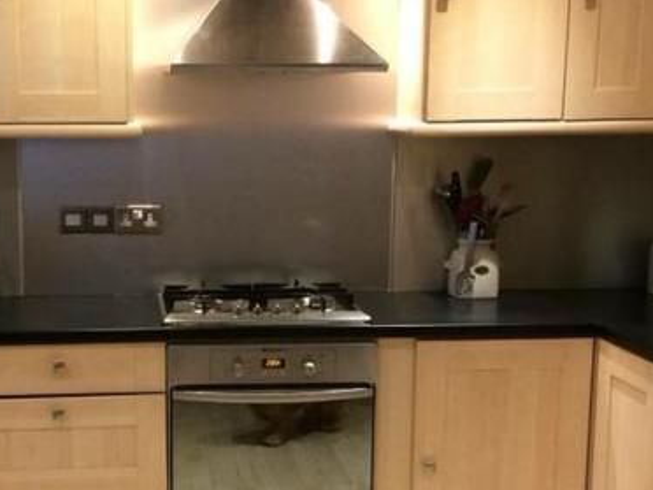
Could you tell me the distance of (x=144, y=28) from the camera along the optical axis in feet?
11.5

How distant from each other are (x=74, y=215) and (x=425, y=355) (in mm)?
1173

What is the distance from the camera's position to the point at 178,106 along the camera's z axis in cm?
358

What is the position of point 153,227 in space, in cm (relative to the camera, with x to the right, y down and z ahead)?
(-54, -6, 359)

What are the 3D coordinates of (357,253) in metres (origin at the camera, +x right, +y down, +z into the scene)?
(0.09, 0.03, 3.73)

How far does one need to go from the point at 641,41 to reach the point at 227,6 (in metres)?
1.20

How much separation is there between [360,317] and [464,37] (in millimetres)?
866

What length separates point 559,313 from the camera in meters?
3.40

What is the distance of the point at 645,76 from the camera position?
11.6ft

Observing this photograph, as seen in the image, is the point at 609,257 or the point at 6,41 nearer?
the point at 6,41

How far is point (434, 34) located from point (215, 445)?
52.4 inches

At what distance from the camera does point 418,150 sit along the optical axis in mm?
3731

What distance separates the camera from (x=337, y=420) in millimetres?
3202

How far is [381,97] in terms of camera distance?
3702 millimetres

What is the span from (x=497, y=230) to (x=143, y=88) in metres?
1.22

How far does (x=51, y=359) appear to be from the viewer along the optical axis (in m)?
3.03

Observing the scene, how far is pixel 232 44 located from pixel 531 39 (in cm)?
87

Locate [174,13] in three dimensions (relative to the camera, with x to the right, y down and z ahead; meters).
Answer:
(-0.47, -0.71, 3.53)

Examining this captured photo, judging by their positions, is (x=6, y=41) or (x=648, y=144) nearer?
(x=6, y=41)

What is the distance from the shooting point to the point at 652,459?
2.96 metres

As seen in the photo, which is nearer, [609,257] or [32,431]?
[32,431]
